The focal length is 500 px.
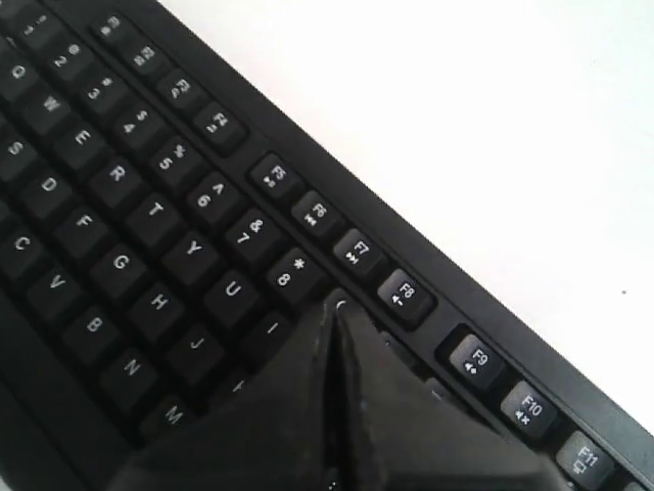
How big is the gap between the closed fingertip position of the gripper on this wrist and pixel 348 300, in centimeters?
3.8

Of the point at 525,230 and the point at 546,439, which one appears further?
the point at 525,230

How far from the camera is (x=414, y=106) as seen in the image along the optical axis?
7.80 inches

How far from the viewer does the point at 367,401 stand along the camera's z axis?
0.240 feet

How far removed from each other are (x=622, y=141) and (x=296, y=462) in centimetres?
19.0

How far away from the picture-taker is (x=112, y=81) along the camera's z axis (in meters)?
0.18

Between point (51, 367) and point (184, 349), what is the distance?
42 mm

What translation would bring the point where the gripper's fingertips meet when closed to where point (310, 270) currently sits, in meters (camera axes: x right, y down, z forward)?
(-0.007, -0.019, 0.040)

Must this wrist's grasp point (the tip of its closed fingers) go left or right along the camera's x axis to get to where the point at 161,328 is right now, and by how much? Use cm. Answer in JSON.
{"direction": "left", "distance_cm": 5.3}

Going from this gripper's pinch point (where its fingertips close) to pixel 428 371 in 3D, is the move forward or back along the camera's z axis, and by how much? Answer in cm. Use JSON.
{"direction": "forward", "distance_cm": 3.2}

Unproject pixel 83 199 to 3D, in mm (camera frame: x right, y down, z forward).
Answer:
(-82, -8, 172)

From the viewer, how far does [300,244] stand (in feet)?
0.54

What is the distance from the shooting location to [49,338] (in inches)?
6.32

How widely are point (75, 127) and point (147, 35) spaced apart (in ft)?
0.14

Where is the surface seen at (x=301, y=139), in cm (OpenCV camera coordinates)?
(-0.9, -2.9, 17.5)

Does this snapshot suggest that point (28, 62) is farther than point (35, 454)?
Yes

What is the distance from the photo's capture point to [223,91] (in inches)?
7.12

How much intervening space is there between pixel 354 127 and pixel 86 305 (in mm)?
113

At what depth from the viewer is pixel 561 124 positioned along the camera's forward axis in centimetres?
19.6

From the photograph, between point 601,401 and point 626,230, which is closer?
point 601,401

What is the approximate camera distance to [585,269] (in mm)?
181

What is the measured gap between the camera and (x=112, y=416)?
153 millimetres

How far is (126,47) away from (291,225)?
9.2 cm

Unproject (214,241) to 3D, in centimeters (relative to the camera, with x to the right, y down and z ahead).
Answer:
(-3.7, 0.6, 16.6)
